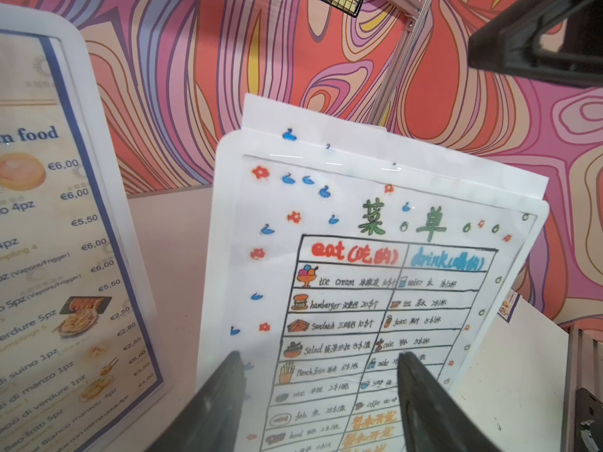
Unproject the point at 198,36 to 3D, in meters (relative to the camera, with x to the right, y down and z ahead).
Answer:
(-0.177, -0.309, 0.449)

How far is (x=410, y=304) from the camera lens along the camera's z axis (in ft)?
0.50

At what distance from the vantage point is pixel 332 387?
0.552 feet

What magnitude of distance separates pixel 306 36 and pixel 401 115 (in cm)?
38.8

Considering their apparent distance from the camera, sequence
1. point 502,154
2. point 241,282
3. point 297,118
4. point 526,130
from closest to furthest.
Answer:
1. point 297,118
2. point 241,282
3. point 526,130
4. point 502,154

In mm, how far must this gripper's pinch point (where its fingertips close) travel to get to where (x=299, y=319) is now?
44

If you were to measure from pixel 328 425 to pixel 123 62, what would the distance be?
52.8 cm

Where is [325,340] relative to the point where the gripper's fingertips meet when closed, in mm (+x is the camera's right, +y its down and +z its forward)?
(8, 15, 56)

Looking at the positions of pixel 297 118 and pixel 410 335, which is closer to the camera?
pixel 297 118

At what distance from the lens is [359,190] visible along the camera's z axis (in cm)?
11.6

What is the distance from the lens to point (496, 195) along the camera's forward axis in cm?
13.4

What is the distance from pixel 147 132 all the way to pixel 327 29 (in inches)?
17.42

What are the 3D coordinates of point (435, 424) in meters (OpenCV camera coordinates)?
(0.035, 0.049, 0.064)

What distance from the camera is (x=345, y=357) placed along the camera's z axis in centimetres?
16.1

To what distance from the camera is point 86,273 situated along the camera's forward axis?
0.607ft

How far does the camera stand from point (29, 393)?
178mm

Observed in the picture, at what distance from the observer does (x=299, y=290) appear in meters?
0.13

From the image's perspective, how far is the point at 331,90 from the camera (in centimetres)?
68.2

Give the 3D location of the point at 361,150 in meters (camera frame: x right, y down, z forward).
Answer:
(0.027, -0.032, 0.110)

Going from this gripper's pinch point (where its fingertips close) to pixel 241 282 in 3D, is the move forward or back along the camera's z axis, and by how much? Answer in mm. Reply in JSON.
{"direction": "forward", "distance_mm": 24}

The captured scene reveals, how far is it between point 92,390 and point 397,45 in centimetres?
92.2

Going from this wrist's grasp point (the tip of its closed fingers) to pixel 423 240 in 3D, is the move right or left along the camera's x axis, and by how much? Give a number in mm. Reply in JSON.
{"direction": "right", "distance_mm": 61}

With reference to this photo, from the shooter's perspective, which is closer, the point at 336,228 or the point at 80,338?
the point at 336,228

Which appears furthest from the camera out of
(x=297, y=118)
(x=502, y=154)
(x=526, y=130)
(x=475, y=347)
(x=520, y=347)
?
(x=502, y=154)

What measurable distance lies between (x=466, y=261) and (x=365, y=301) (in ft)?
0.23

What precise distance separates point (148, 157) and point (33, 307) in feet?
1.33

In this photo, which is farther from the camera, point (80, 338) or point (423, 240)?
point (80, 338)
